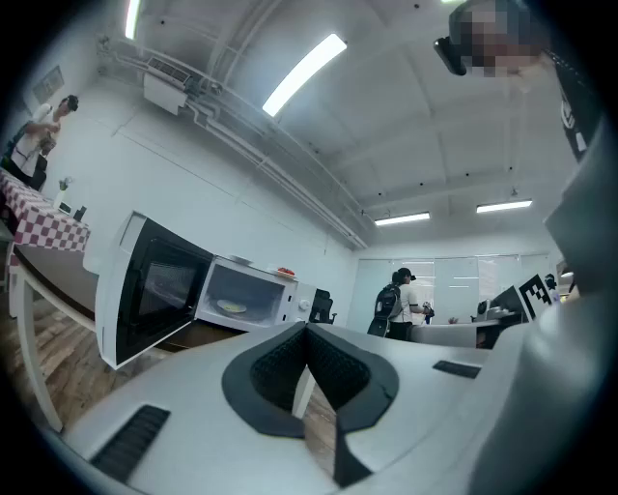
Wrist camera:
I need to know which is nearer the camera, the point at (255, 295) or the point at (401, 203). Answer in a sentence.

Between the point at (255, 295) and the point at (401, 203), the one more in the foreground is the point at (255, 295).

How do the plate at (233, 308) and the point at (355, 323) compare, which is closer to the camera? Answer in a sentence. (Use "not visible" if it's out of view.)

Comparing the plate at (233, 308) and the point at (355, 323), the smaller distance from the camera belongs to the plate at (233, 308).

